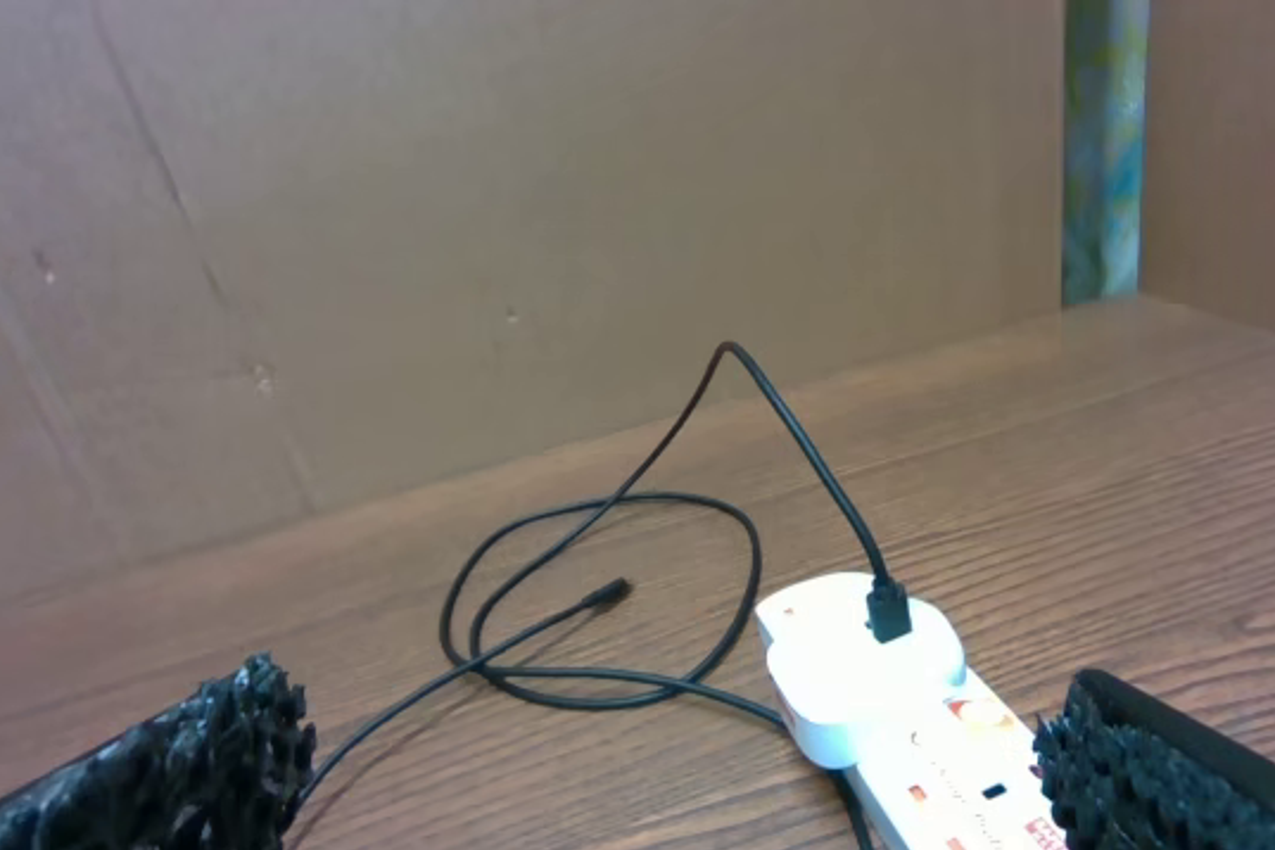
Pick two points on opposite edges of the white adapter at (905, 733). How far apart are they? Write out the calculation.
Real span ≈ 6.2 cm
Opposite edges: (847, 777), (979, 679)
Span in pixels = √((979 − 847)² + (777 − 679)²) = 164 px
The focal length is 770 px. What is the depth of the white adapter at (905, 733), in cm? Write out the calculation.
Depth = focal length × real span / span in pixels = 770 × 6.2 / 164 = 29.1 cm
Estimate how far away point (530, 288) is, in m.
0.583
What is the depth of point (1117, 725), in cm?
8.3
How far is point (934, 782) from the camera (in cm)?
25.7
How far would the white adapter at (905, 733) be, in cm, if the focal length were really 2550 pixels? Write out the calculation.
Depth = focal length × real span / span in pixels = 2550 × 6.2 / 164 = 96.4 cm
